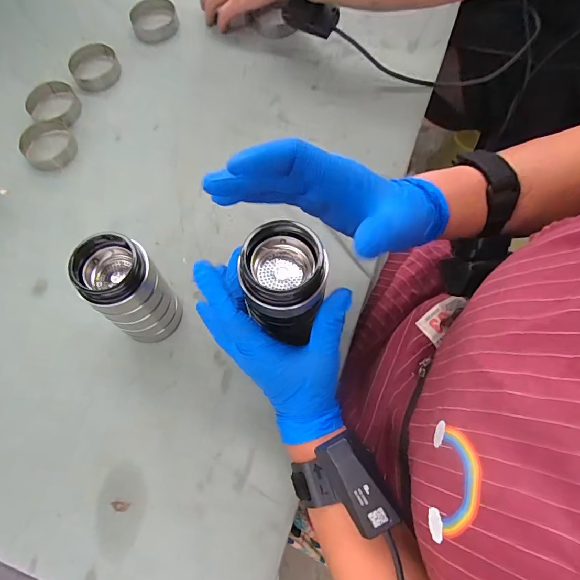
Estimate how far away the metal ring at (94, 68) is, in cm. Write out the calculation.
Edges: (68, 68), (121, 68)
True size: about 7.2 cm
Apparent size = 121 - 68 = 53 px
Focal length: about 380 px
Depth = focal length * true size / apparent size = 380 * 7.2 / 53 = 51.6 cm
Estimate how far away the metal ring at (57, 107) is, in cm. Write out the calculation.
Edges: (25, 104), (81, 104)
True size: about 7.4 cm
Apparent size = 81 - 25 = 56 px
Depth = focal length * true size / apparent size = 380 * 7.4 / 56 = 50.2 cm
